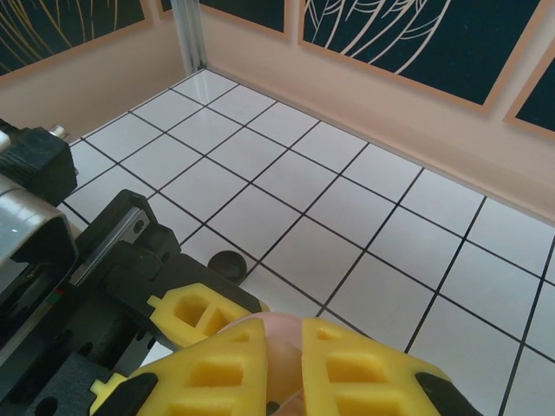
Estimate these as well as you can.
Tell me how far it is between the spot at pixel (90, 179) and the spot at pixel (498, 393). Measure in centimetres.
I get 59.9 cm.
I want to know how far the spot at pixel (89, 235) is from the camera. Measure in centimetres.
It's 12.7 cm away.
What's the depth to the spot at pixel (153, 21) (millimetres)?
670 mm or so.
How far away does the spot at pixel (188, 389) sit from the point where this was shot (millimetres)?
I'd estimate 59 mm.
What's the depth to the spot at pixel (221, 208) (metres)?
Somewhere near 0.499 m.
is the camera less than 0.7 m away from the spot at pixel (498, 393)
yes
